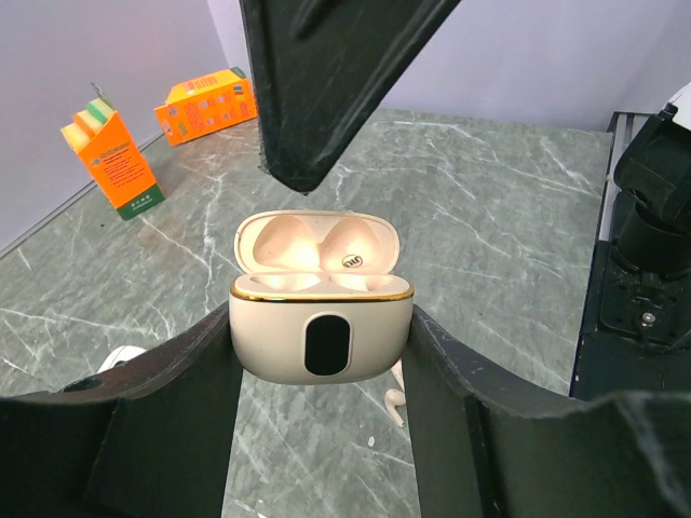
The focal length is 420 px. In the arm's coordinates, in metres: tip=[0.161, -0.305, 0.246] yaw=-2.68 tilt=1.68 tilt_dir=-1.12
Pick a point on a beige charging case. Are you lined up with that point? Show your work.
Beige charging case: pixel (320, 312)
Spot straight below the gripper: (327, 311)
Gap right in the image ≈ 0.004 m
Gap up in the image ≈ -0.023 m
Image right, in the arm's axes = (cos(yaw), sin(yaw)) = (cos(-2.68), sin(-2.68)) = (-0.895, -0.445)
Image up, in the arm's axes = (-sin(yaw), cos(yaw)) = (0.445, -0.895)
Move = gap right × image right + gap up × image up = 0.004 × (-0.895, -0.445) + (-0.023) × (0.445, -0.895) = (-0.014, 0.019) m
New position = tip + move = (0.161, -0.305) + (-0.014, 0.019) = (0.147, -0.286) m
Length of the move = √((-0.014)² + 0.019²) = 0.024 m
Lined up (within 0.02 m)? 0.024 ≥ 0.02, so no
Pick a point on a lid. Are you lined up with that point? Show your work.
Lid: pixel (335, 242)
Spot straight below the gripper: (327, 311)
Gap right in the image ≈ 0.006 m
Gap up in the image ≈ 0.010 m
Image right, in the arm's axes = (cos(yaw), sin(yaw)) = (cos(-2.68), sin(-2.68)) = (-0.895, -0.445)
Image up, in the arm's axes = (-sin(yaw), cos(yaw)) = (0.445, -0.895)
Move = gap right × image right + gap up × image up = 0.006 × (-0.895, -0.445) + 0.010 × (0.445, -0.895) = (-0.001, -0.012) m
New position = tip + move = (0.161, -0.305) + (-0.001, -0.012) = (0.160, -0.317) m
Length of the move = √((-0.001)² + (-0.012)²) = 0.012 m
Lined up (within 0.02 m)? 0.012 < 0.02, so yes
